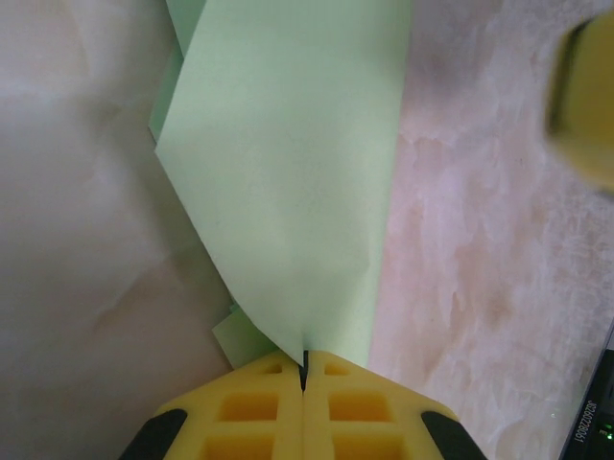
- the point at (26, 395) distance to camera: 0.061 m
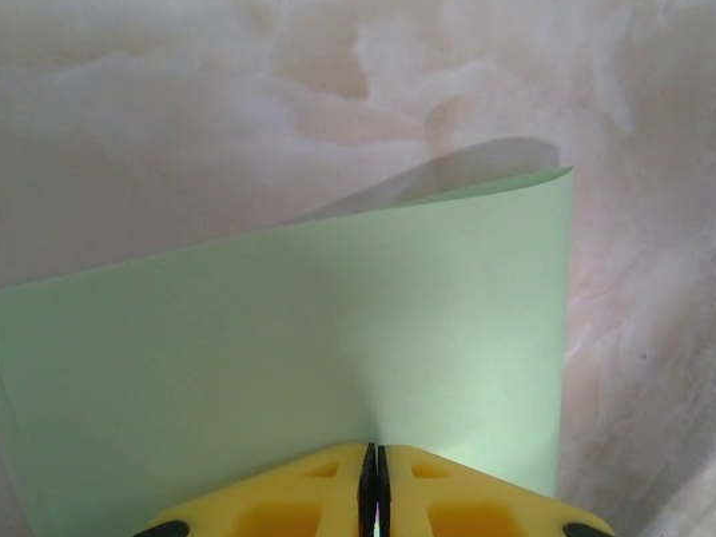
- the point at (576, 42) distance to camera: 0.099 m
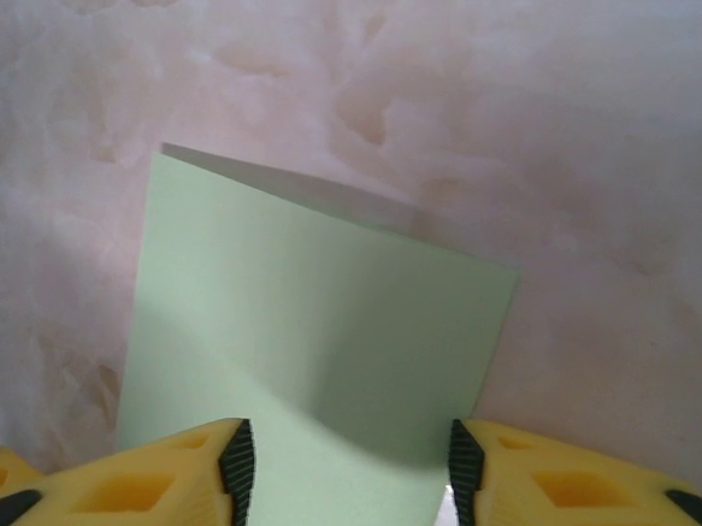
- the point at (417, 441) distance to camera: 0.098 m
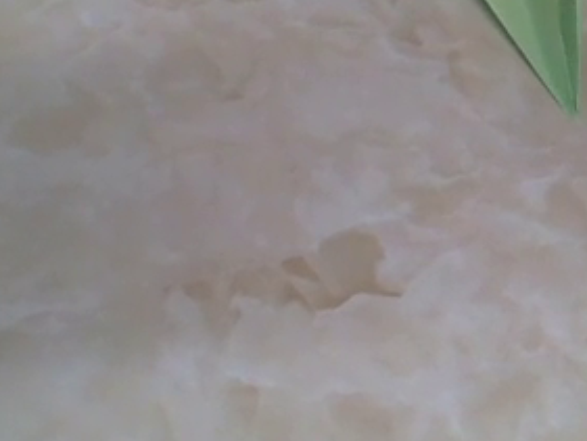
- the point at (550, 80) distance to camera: 0.361 m
